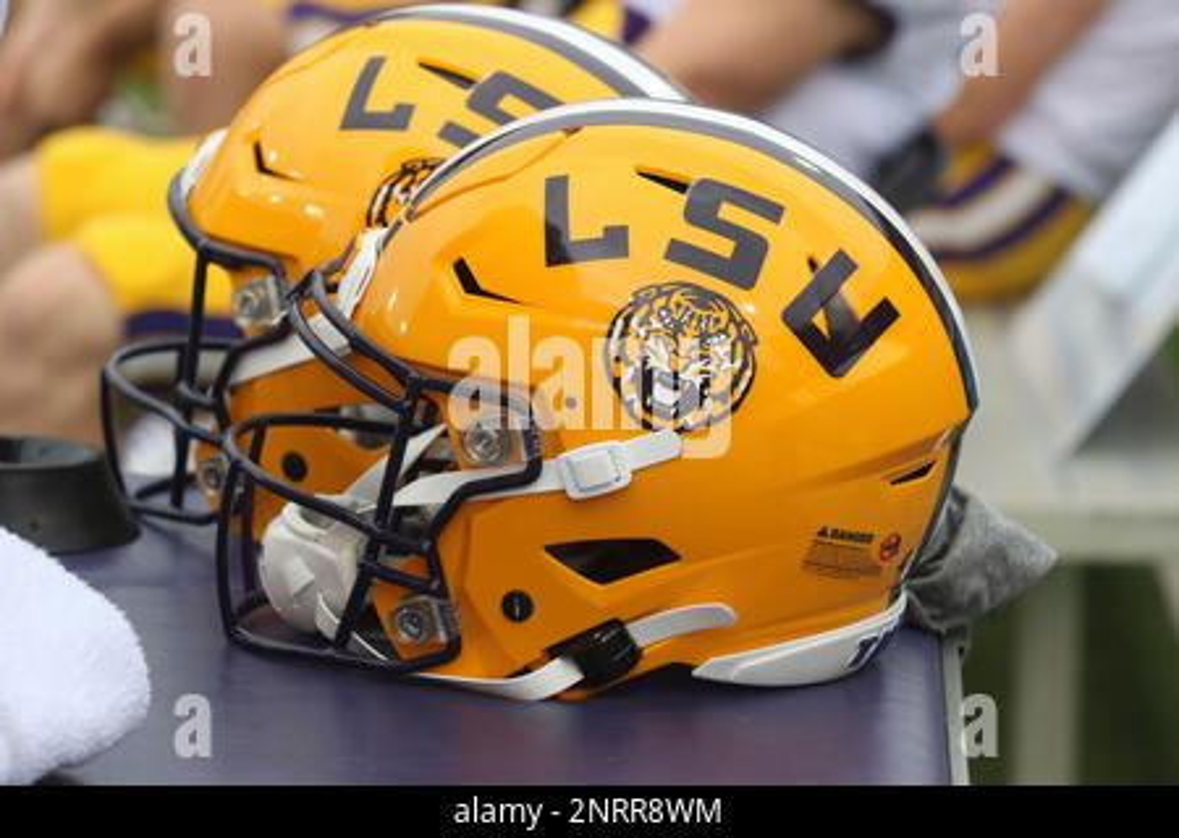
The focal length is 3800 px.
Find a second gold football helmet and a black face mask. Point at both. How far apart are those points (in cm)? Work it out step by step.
Second gold football helmet: at (606, 420), depth ≈ 156.0 cm
Black face mask: at (370, 519), depth ≈ 160.5 cm
Gap across the image ≈ 10.8 cm
Depth gap = 160.5 - 156.0 = 4.5 cm
Straight-line distance = √(gap across the image² + depth gap²) = √(10.8² + 4.5²) = 11.7 cm
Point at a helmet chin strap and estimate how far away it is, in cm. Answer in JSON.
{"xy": [334, 551], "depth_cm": 162.7}
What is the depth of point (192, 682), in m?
1.604
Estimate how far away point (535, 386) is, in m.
1.564
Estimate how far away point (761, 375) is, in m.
1.563
